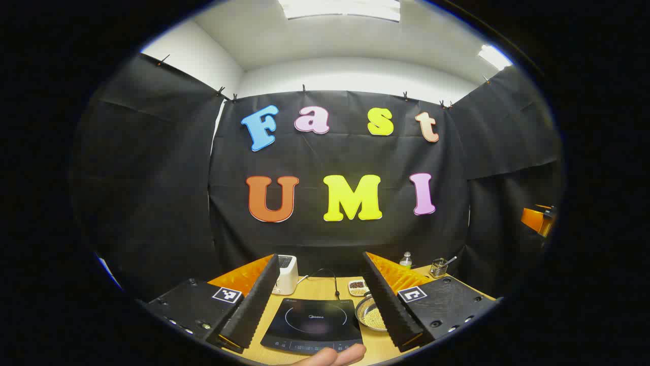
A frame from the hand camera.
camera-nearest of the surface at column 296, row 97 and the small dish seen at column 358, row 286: small dish seen at column 358, row 286
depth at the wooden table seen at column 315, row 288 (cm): 58.9
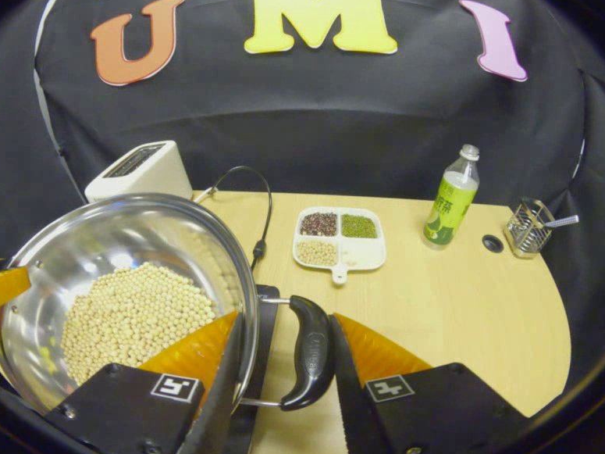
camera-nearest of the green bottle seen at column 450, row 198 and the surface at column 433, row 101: green bottle seen at column 450, row 198
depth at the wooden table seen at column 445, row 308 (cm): 32.2
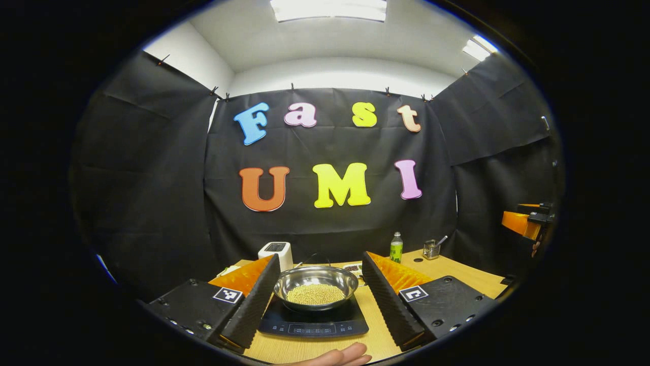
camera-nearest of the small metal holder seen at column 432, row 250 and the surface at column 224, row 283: surface at column 224, row 283
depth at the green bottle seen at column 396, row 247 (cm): 62.3
